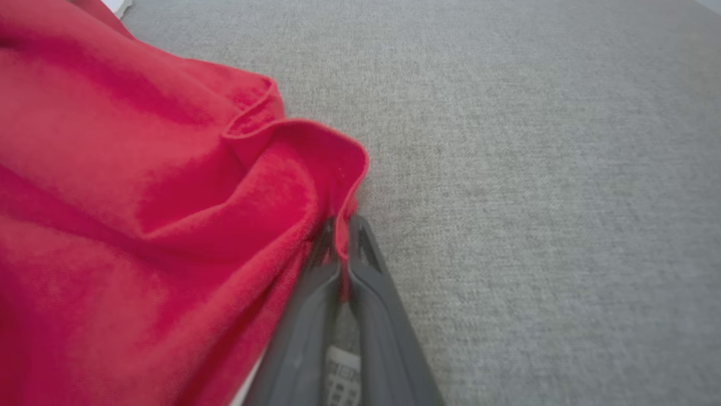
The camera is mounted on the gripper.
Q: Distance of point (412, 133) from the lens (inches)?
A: 5
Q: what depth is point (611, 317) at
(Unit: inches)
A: 3
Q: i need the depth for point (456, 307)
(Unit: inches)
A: 3
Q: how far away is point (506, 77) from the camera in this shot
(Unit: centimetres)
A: 14
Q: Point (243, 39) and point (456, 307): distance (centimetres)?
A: 17
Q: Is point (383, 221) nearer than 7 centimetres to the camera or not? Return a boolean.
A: False
